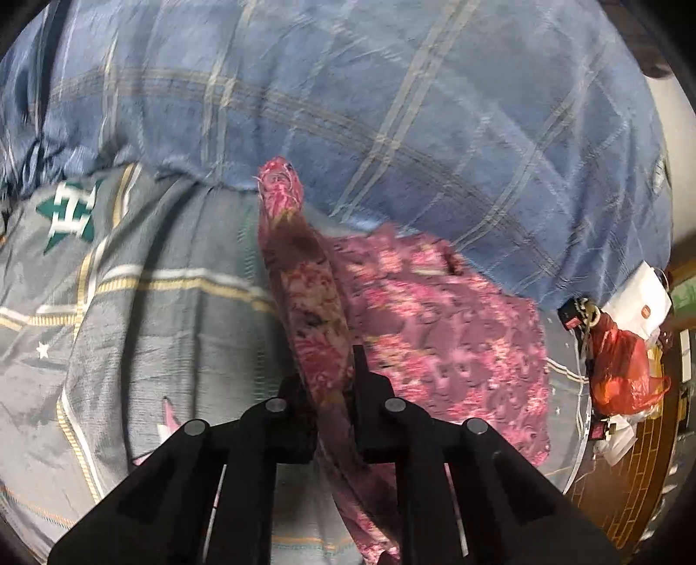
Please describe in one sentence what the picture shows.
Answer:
A black gripper is holding a pink floral cloth above a grey patterned sheet, with a blue checked fabric behind it and a red plastic bag off to the right.
I'd like the distance from the camera to the grey striped sheet near (x=152, y=304). In inches, please.
Answer:
6 inches.
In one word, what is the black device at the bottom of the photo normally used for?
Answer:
Gripping
How far off is the small pink flowery cloth near (x=434, y=330) from whoever took this picture, in inches?
Answer:
9 inches.
Work out how far the spot at (x=185, y=230) is from the camera's viewpoint. In inches, please.
Answer:
8 inches.
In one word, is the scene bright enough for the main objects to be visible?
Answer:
Yes
